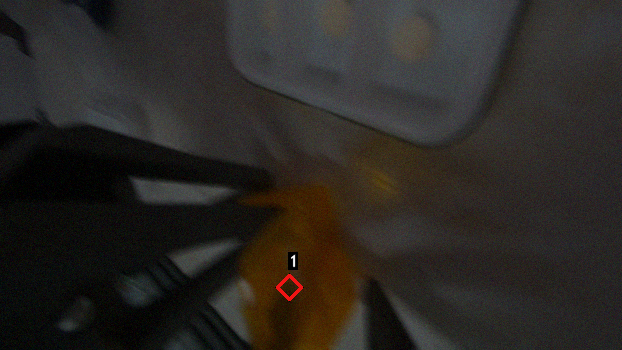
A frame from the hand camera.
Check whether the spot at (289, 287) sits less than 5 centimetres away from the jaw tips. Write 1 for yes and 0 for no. 1
